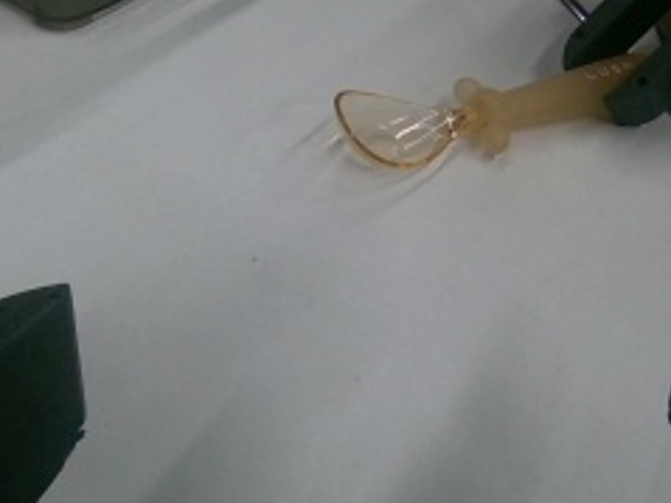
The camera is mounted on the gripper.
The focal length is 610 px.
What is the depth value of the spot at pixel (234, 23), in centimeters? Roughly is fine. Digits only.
21
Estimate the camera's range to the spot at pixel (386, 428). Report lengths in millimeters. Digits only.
131
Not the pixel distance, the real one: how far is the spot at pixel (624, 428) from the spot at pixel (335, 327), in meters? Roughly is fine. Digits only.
0.07
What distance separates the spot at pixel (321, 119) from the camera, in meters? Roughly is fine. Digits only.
0.19
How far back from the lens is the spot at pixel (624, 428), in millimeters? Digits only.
141
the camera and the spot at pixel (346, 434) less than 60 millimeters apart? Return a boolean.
false
